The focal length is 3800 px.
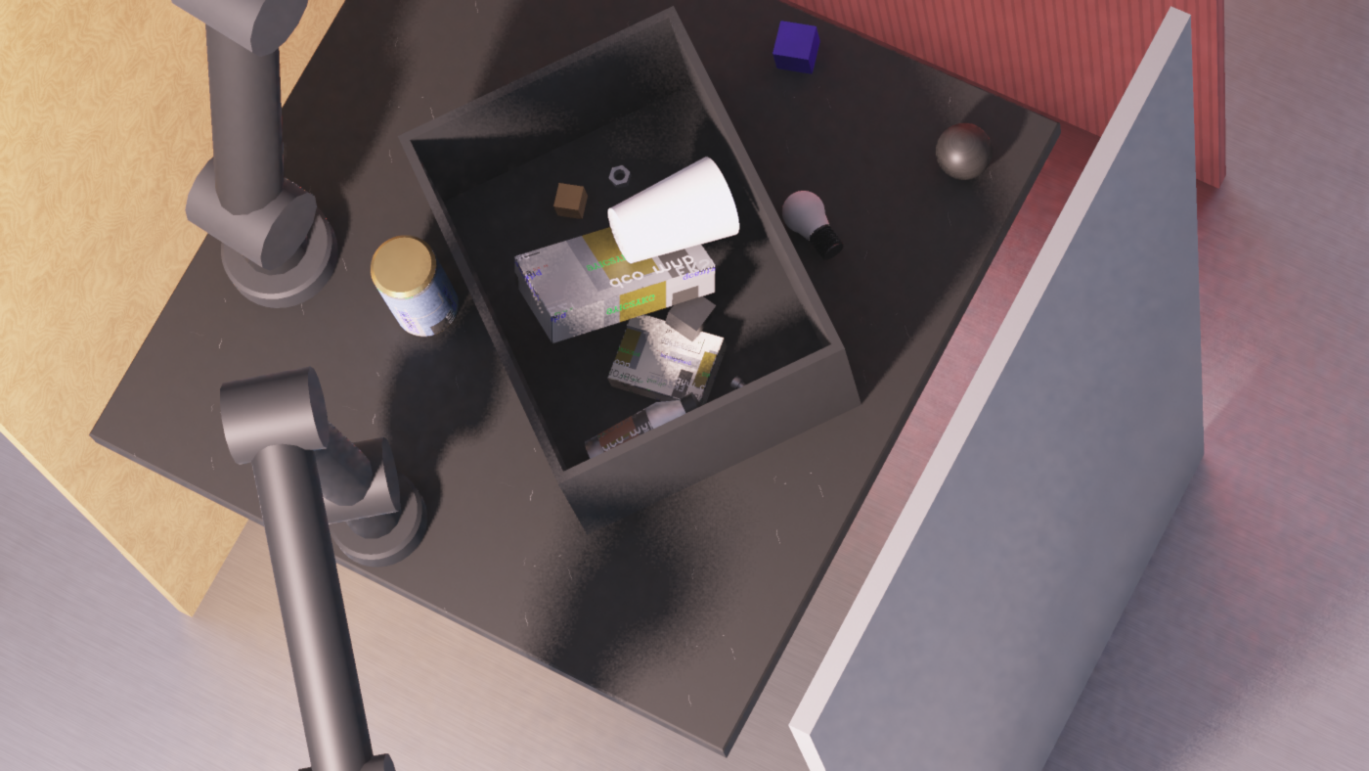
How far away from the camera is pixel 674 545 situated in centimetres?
374.0

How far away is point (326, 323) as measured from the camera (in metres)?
3.867

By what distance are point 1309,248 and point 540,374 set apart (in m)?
1.309

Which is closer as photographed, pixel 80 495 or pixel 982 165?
pixel 982 165

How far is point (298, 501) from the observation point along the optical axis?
10.893 feet

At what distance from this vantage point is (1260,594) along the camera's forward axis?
180.97 inches

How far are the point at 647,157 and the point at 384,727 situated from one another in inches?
43.41

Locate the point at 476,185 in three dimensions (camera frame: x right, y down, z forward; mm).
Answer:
(-213, -205, 3887)

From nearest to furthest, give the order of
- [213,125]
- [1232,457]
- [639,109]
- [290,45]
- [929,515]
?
[929,515], [213,125], [639,109], [290,45], [1232,457]

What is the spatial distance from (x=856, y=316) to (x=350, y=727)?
748 mm

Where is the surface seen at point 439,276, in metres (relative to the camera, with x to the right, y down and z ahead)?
(-0.242, -0.108, 3.759)

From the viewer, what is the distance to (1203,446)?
15.189ft

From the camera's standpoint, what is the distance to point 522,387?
11.916 feet

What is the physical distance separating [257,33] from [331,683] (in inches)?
23.75

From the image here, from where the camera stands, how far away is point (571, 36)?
3931 millimetres

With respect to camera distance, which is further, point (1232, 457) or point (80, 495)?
point (1232, 457)

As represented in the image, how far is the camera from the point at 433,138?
375.1 centimetres
